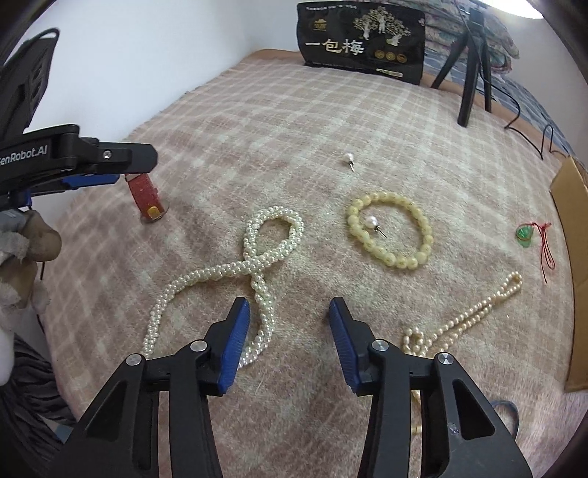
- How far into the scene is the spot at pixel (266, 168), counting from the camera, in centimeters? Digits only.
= 18.4
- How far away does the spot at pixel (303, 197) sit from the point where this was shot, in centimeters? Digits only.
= 16.3
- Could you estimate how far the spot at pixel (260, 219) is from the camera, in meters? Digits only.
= 0.155
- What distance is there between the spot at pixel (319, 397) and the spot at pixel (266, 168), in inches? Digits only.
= 6.7
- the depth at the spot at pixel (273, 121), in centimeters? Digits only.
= 22.4
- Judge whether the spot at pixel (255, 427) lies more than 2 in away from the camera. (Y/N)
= Y
